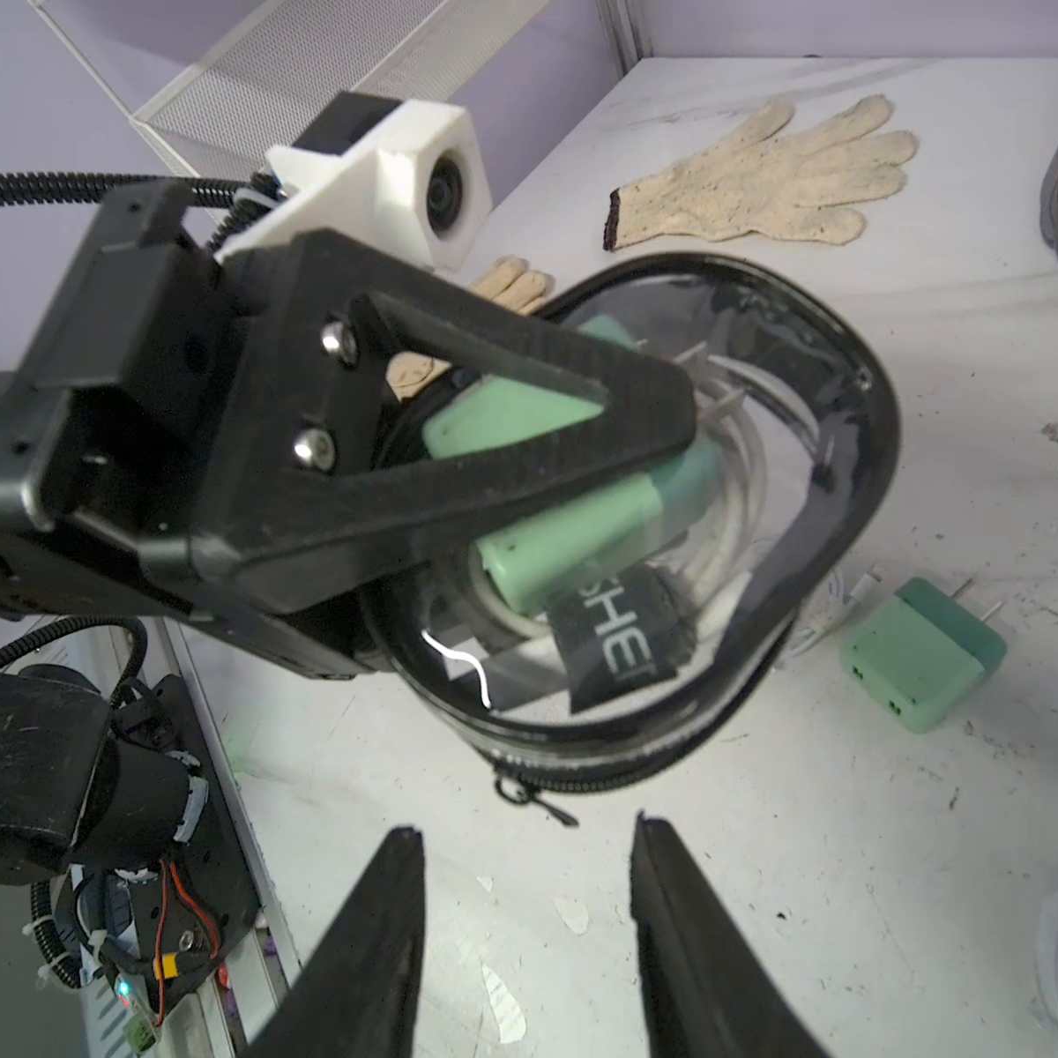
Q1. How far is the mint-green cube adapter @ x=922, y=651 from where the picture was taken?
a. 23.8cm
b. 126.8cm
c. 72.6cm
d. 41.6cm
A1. a

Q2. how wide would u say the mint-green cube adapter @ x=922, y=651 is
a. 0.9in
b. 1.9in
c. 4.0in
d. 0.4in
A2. b

